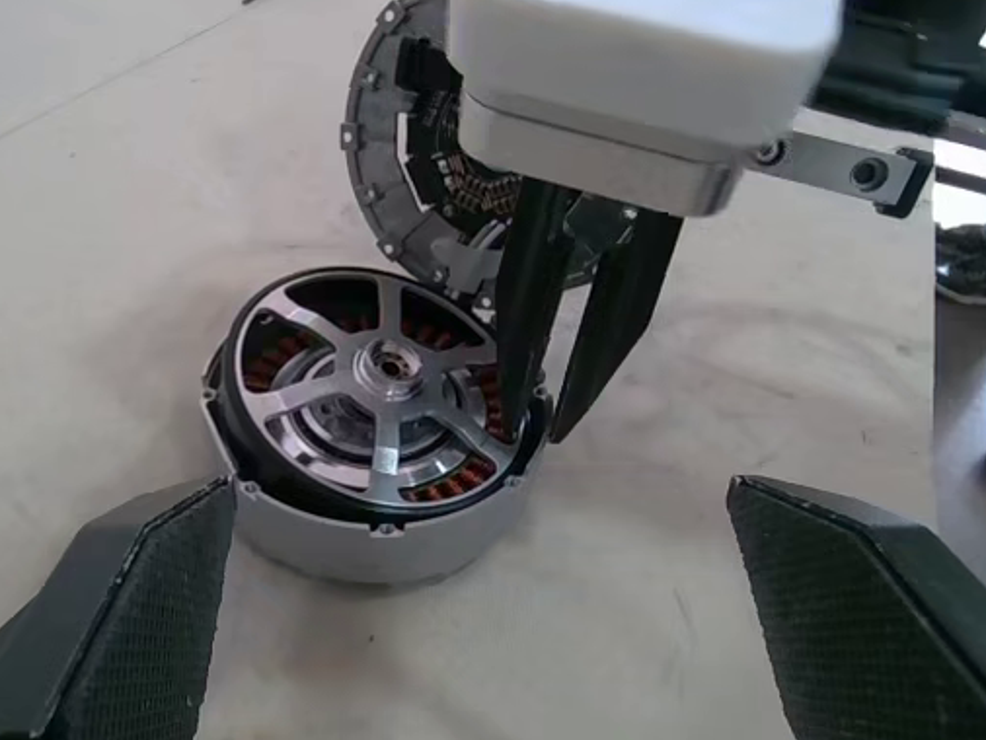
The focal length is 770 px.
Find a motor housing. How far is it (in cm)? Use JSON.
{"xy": [359, 540], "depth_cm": 17.9}
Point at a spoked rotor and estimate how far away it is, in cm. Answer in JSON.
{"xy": [380, 372], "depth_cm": 19.8}
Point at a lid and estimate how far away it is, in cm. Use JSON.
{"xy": [392, 139], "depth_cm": 19.5}
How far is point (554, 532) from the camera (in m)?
0.214
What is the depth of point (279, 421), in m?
0.185
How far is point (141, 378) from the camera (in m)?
0.243
